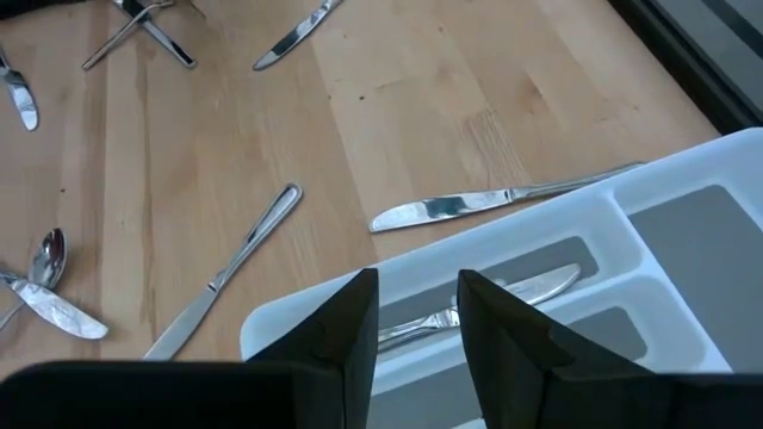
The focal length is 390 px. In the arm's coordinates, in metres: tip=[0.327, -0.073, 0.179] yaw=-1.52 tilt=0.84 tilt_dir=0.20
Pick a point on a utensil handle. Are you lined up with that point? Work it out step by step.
Utensil handle: at (279, 210)
Going straight down, the gripper lands at: (437, 353)
Gap right in the image ≈ -0.129 m
Gap up in the image ≈ 0.124 m
Image right, in the arm's axes = (cos(yaw), sin(yaw)) = (cos(-1.52), sin(-1.52)) = (0.051, -0.999)
Image up, in the arm's axes = (-sin(yaw), cos(yaw)) = (0.999, 0.051)
Move = gap right × image right + gap up × image up = -0.129 × (0.051, -0.999) + 0.124 × (0.999, 0.051) = (0.117, 0.135) m
Goal = tip + move = (0.327, -0.073) + (0.117, 0.135) = (0.444, 0.062) m
Length of the move = √(0.117² + 0.135²) = 0.179 m
Lined up (within 0.02 m)? 0.179 ≥ 0.02, so no
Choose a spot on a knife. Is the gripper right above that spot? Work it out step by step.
Knife: at (438, 209)
Going straight down, the gripper lands at: (437, 353)
Gap right in the image ≈ 0.007 m
Gap up in the image ≈ 0.116 m
Image right, in the arm's axes = (cos(yaw), sin(yaw)) = (cos(-1.52), sin(-1.52)) = (0.051, -0.999)
Image up, in the arm's axes = (-sin(yaw), cos(yaw)) = (0.999, 0.051)
Move = gap right × image right + gap up × image up = 0.007 × (0.051, -0.999) + 0.116 × (0.999, 0.051) = (0.116, -0.001) m
Goal = tip + move = (0.327, -0.073) + (0.116, -0.001) = (0.443, -0.074) m
Length of the move = √(0.116² + (-0.001)²) = 0.116 m
Lined up (within 0.02 m)? 0.116 ≥ 0.02, so no
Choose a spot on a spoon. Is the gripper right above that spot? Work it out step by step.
Spoon: at (49, 261)
Going straight down, the gripper lands at: (437, 353)
Gap right in the image ≈ -0.326 m
Gap up in the image ≈ 0.081 m
Image right, in the arm's axes = (cos(yaw), sin(yaw)) = (cos(-1.52), sin(-1.52)) = (0.051, -0.999)
Image up, in the arm's axes = (-sin(yaw), cos(yaw)) = (0.999, 0.051)
Move = gap right × image right + gap up × image up = -0.326 × (0.051, -0.999) + 0.081 × (0.999, 0.051) = (0.064, 0.330) m
Goal = tip + move = (0.327, -0.073) + (0.064, 0.330) = (0.391, 0.257) m
Length of the move = √(0.064² + 0.330²) = 0.336 m
Lined up (within 0.02 m)? 0.336 ≥ 0.02, so no
